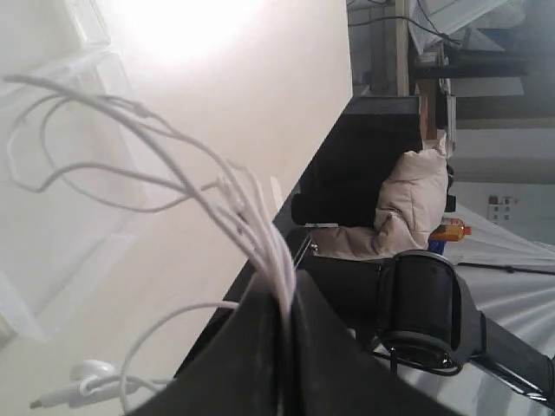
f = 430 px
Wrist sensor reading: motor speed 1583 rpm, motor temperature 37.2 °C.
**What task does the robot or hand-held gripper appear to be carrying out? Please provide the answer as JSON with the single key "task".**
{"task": "handling a bundle of thin white cables"}

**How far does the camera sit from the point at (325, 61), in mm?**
612 mm

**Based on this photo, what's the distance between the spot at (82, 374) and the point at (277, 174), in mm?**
282 mm

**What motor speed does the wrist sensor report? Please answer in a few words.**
1583 rpm

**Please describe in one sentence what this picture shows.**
A bundle of thin white cables extends from a dark gripper over a pale surface, with a black chair and other items in the cluttered background.

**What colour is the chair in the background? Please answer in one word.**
Black

